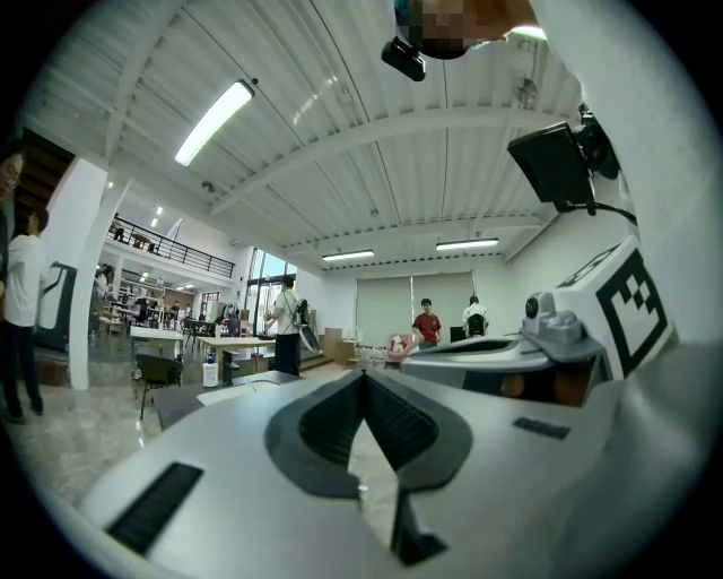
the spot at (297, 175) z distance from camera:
1.69 m
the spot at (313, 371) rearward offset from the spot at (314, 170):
1.48 m
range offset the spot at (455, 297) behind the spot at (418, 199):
1.75 m
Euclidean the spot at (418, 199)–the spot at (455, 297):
2.75 m
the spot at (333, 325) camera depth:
4.41 m
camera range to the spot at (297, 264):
4.00 m
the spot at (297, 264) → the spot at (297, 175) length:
2.55 m
